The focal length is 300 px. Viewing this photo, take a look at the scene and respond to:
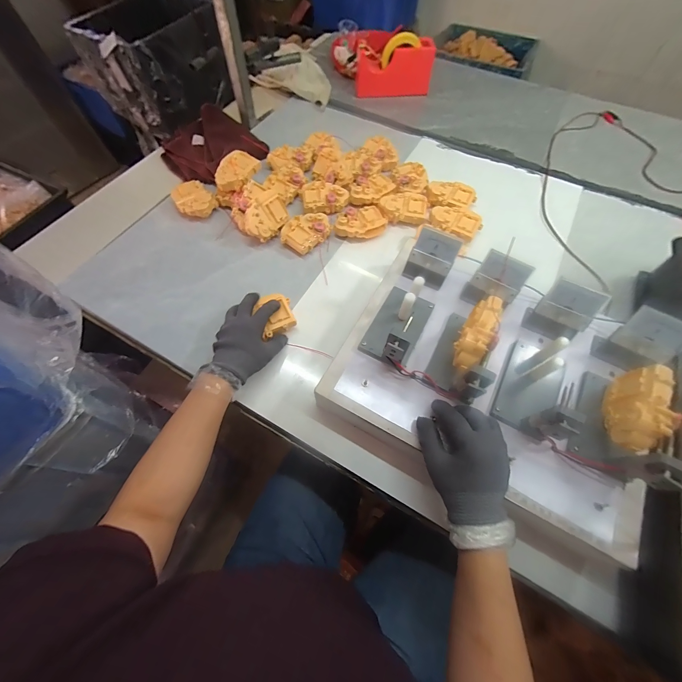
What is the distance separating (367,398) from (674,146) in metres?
1.067

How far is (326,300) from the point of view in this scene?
1.772 feet

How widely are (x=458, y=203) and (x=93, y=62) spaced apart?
6.046 ft

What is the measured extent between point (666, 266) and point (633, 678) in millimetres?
1045

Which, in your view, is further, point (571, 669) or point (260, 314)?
point (571, 669)

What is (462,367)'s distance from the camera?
35.5 cm

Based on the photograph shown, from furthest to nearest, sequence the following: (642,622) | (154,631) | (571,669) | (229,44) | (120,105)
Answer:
(120,105) → (571,669) → (229,44) → (642,622) → (154,631)

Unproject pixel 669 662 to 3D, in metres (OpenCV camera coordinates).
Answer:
(0.316, 0.310, 0.287)

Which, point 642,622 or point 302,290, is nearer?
point 642,622

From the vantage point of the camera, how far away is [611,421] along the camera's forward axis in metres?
0.353

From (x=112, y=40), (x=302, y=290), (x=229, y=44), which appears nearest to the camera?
(x=302, y=290)

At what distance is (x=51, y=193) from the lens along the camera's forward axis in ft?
2.567

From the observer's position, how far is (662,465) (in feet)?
0.953

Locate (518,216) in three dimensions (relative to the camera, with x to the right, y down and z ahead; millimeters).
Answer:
(407, -285, 683)

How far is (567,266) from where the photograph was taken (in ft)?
1.935

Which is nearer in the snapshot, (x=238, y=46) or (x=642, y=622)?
(x=642, y=622)

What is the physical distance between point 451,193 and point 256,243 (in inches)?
16.70

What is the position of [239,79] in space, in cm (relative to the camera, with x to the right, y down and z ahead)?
(-24.2, -62.2, 70.7)

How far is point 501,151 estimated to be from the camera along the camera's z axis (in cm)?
76.0

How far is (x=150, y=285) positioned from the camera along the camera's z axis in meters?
0.532

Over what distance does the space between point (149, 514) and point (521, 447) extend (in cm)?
43.8

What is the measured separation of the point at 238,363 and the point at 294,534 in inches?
12.08

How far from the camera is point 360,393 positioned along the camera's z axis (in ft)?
1.299
